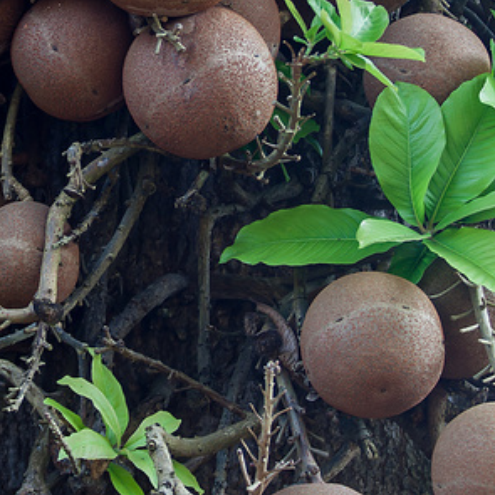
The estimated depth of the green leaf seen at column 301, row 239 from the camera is 7 ft.
